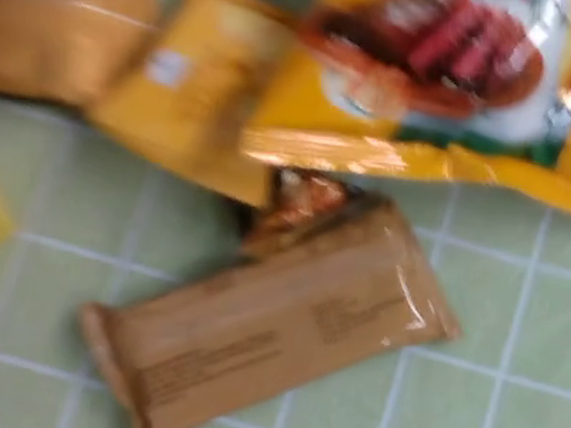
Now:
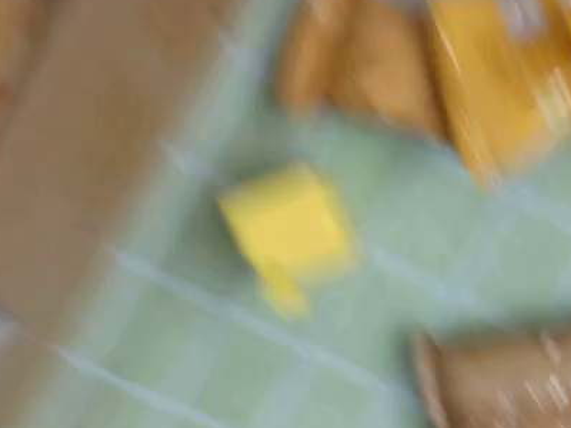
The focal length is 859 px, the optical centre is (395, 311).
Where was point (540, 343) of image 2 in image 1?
[213, 287]
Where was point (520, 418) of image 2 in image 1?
[203, 370]
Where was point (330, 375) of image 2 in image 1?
[2, 376]
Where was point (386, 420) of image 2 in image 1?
[70, 413]
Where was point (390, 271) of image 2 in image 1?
[54, 257]
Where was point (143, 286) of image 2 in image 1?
out of view
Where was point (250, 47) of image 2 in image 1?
out of view
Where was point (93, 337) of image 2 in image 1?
out of view
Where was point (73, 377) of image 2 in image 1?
out of view
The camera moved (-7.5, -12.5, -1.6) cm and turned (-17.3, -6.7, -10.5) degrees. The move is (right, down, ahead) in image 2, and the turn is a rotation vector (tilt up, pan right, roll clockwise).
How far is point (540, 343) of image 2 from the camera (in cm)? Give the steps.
Same point in image 1: (213, 287)
Lens distortion: small
Without the rotation = (213, 287) rotated by (17.3, 6.7, 10.5) degrees = (340, -5)
Disparity in y = -5 - 343 = -348 px
Pixels from centre = -5 - 311 = -316 px
Depth = (focal length * move down - pixels from centre * move ahead) / disparity = (859 * (-12.5) - (-316) * (-1.6)) / (-348) = (-10737.5 - 505.6) / (-348) = -11243.1 / (-348) = 32.3 cm
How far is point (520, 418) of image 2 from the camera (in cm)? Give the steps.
Same point in image 1: (203, 370)
Lens distortion: small
Without the rotation = (203, 370) rotated by (17.3, 6.7, 10.5) degrees = (319, 82)
Disparity in y = 82 - 418 = -336 px
Pixels from centre = 82 - 311 = -229 px
Depth = (focal length * move down - pixels from centre * move ahead) / disparity = (859 * (-12.5) - (-229) * (-1.6)) / (-336) = (-10737.5 - 366.4) / (-336) = -11103.9 / (-336) = 33.0 cm
